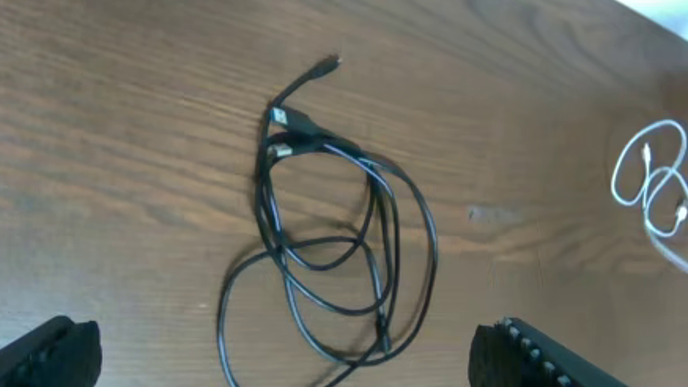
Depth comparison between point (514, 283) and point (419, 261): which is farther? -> Point (514, 283).
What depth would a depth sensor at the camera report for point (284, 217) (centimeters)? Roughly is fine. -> 39 centimeters.
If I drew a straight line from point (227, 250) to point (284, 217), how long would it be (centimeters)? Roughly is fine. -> 5 centimeters.
